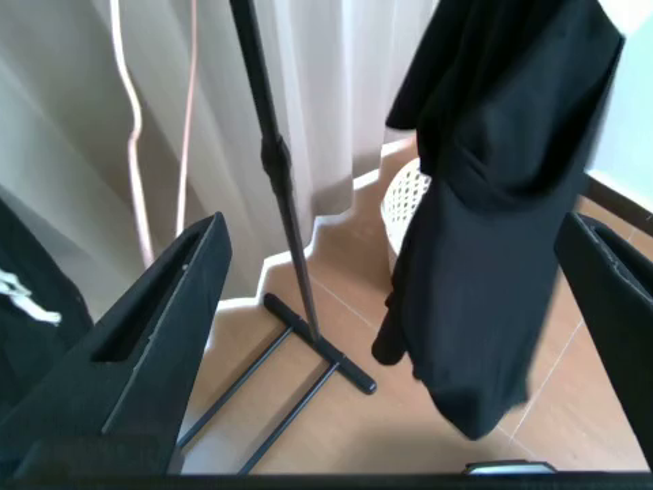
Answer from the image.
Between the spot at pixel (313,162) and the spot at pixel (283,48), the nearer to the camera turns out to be the spot at pixel (283,48).
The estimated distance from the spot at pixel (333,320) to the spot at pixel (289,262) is 240 millimetres.
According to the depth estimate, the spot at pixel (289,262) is 1407 millimetres from the camera.
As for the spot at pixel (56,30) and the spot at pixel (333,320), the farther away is the spot at pixel (333,320).
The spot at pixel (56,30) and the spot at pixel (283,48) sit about 382 millimetres from each other.
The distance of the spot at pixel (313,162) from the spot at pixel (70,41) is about 692 millimetres.
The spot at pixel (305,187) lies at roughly 1226 millimetres from the camera.
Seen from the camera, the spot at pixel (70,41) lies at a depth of 557 millimetres.
